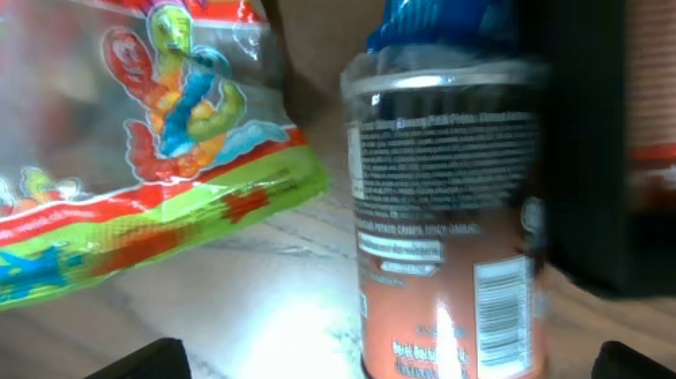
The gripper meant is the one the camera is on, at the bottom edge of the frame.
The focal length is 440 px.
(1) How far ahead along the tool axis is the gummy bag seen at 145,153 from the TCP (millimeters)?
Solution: around 62 millimeters
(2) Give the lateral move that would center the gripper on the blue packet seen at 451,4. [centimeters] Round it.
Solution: right 2 centimeters
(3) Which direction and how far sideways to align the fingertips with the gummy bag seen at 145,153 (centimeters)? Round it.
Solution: left 8 centimeters
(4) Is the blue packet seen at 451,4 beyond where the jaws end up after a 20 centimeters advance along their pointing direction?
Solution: no
